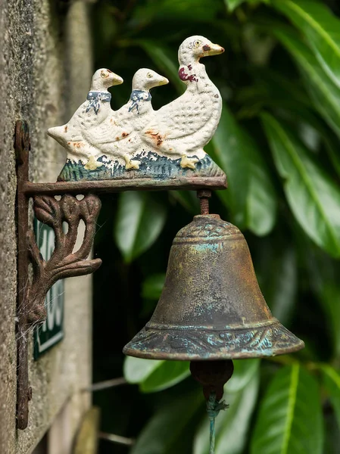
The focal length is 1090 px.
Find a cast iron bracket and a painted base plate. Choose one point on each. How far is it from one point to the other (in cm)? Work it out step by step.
Cast iron bracket: at (62, 239), depth ≈ 68.1 cm
Painted base plate: at (148, 171), depth ≈ 67.2 cm
Difference in the image plane ≈ 6.8 cm
Depth difference = 68.1 - 67.2 = 0.9 cm
Straight-line distance = √(difference in the image plane² + depth difference²) = √(6.8² + 0.9²) = 6.9 cm
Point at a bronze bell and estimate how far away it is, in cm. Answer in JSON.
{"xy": [211, 302], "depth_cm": 66.3}
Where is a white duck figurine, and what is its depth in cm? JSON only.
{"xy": [188, 107], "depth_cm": 67.5}
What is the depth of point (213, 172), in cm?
67.1
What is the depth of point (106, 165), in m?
0.677
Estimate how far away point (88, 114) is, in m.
0.682
